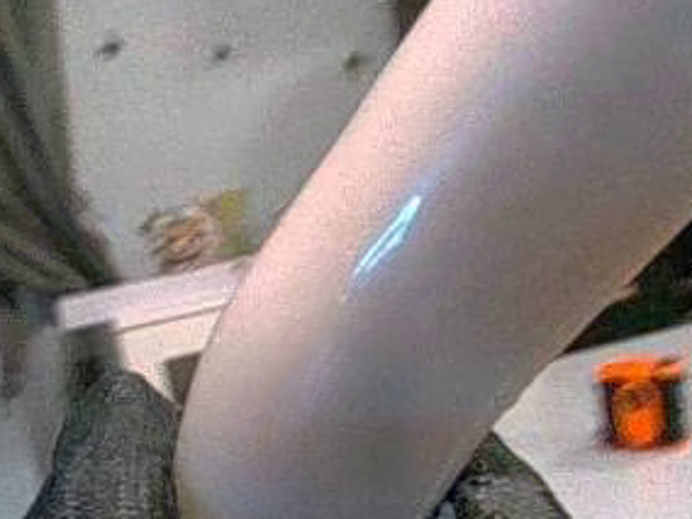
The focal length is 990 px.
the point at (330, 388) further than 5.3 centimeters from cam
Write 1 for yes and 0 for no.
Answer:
1
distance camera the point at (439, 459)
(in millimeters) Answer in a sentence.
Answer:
The point at (439, 459) has a depth from the camera of 70 millimeters.
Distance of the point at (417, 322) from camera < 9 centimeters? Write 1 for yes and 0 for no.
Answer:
1
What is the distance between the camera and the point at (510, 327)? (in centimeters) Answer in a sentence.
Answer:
The range from the camera to the point at (510, 327) is 6.9 centimeters.
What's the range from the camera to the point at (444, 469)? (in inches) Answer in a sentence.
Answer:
The camera sees the point at (444, 469) at a depth of 2.8 inches.
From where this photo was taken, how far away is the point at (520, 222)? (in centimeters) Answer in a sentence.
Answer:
The distance from the camera to the point at (520, 222) is 6.8 centimeters.
